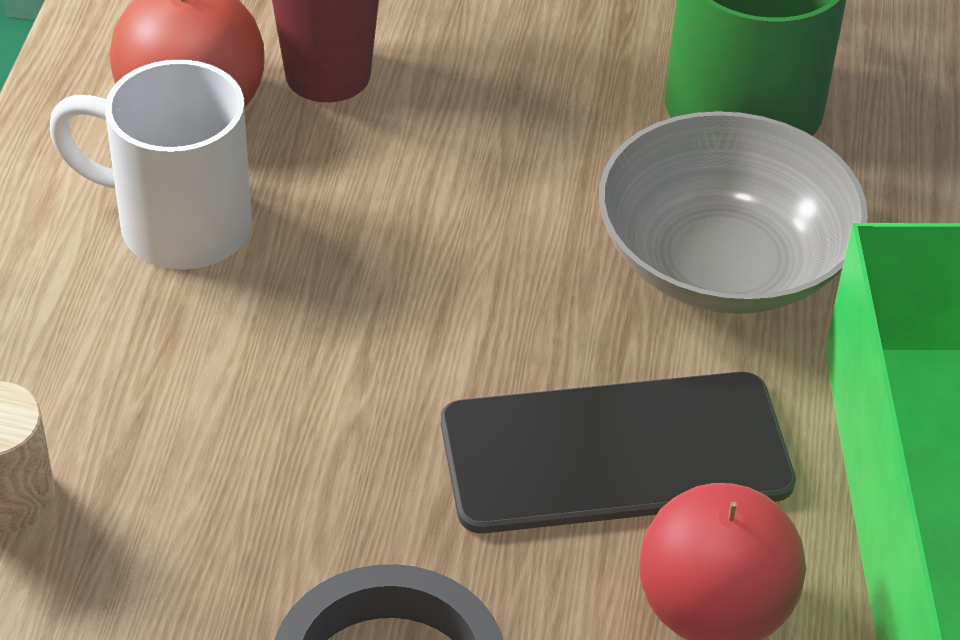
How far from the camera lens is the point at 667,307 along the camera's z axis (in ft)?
3.528

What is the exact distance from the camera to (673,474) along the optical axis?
992 mm

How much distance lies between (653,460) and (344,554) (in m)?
0.151

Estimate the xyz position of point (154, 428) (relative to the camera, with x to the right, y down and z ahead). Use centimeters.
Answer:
(-15.4, 5.1, 101.2)

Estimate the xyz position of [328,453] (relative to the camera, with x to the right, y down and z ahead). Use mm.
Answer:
(-71, 63, 1005)

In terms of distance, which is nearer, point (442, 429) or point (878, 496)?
point (878, 496)

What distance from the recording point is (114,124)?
40.80 inches

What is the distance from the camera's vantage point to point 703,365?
1.049m

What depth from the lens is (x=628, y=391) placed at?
3.365ft

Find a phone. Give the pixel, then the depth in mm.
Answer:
[610, 449], 1001 mm

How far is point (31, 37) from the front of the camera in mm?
1204

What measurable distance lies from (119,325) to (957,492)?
0.412 m

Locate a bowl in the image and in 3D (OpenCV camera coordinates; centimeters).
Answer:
(730, 210), at (13.1, -5.7, 111.8)

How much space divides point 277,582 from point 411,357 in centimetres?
14.7

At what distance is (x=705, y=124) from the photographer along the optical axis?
43.87 inches

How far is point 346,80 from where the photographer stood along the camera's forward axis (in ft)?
3.817

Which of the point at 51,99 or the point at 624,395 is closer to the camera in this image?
the point at 624,395

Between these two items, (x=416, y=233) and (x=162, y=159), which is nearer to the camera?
(x=162, y=159)
